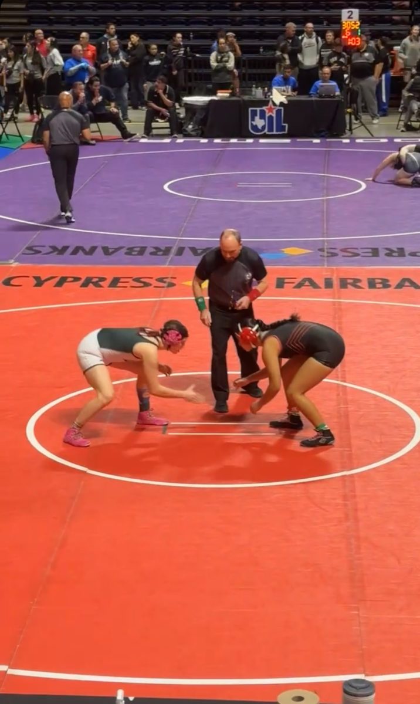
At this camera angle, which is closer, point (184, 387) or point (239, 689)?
point (239, 689)

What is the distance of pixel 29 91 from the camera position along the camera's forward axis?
28.2m

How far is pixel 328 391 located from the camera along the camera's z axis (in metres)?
11.0

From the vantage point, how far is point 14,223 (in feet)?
59.4

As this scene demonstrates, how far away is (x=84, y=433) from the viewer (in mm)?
10055

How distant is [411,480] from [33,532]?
9.94 ft

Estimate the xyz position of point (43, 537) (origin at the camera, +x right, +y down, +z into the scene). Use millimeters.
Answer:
(-1202, 1337, 8125)

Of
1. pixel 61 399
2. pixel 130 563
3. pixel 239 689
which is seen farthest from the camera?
pixel 61 399

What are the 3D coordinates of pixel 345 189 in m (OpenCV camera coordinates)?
(2.44, -2.92, 20.28)

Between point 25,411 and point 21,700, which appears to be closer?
point 21,700

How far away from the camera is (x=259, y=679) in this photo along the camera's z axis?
6.31 meters

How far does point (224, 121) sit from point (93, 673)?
2090cm

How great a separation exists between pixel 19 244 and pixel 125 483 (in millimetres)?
8451

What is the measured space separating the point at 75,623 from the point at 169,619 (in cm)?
58

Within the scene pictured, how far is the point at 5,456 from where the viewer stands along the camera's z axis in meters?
9.59

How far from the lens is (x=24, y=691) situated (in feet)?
20.3

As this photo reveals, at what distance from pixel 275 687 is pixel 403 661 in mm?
794

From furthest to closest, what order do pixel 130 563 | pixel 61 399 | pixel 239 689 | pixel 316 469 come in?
pixel 61 399 → pixel 316 469 → pixel 130 563 → pixel 239 689

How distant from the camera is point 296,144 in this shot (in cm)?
2514

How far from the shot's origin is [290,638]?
22.2 feet

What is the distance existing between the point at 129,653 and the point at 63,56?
2809cm

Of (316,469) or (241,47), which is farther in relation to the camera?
(241,47)

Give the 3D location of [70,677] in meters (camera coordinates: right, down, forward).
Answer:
(-0.79, 1.83, 6.36)
